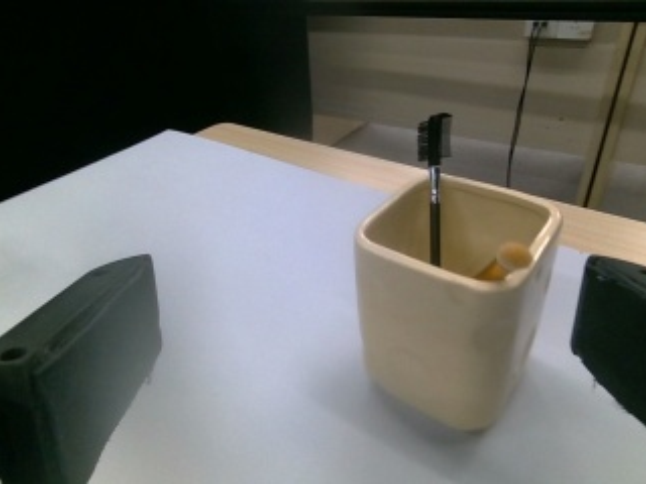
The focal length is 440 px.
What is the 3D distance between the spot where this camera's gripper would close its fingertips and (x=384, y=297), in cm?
10.1

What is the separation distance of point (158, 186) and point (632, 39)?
1.236 m

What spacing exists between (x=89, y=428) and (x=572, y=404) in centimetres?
25.8

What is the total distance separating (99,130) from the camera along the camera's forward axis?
967 millimetres

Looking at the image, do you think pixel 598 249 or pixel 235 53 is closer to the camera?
pixel 598 249

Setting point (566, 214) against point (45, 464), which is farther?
point (566, 214)

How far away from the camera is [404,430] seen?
243mm

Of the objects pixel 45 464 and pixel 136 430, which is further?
pixel 136 430

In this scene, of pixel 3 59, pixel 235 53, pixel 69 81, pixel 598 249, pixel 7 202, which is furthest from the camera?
pixel 235 53

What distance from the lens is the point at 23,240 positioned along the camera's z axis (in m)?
0.457

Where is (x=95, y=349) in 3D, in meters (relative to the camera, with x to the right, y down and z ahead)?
(-0.036, 0.017, 0.069)

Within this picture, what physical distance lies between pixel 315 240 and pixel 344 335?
0.388 feet

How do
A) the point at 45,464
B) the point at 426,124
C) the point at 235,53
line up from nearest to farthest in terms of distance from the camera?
the point at 45,464
the point at 426,124
the point at 235,53

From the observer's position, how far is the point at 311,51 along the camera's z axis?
1.738 m

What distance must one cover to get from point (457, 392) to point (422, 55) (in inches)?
57.91

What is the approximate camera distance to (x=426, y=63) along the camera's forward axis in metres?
1.477

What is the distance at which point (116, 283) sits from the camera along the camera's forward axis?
0.257 feet

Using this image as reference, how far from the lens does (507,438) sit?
9.18 inches

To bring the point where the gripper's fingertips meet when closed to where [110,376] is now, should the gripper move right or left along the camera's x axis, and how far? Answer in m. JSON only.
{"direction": "left", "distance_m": 0.045}

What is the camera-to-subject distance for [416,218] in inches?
10.08

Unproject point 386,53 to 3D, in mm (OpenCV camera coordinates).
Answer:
(227, -672, 1551)

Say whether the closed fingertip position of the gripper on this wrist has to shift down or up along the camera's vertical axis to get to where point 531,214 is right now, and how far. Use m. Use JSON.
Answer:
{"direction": "up", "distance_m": 0.022}

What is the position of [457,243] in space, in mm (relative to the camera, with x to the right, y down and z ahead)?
(80, 1, 262)

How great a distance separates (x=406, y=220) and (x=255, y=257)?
0.593ft

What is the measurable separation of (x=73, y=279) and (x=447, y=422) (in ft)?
1.110

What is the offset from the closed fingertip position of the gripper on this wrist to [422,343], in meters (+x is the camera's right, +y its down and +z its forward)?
(0.038, 0.040, 0.095)

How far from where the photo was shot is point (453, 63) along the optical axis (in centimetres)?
142.2
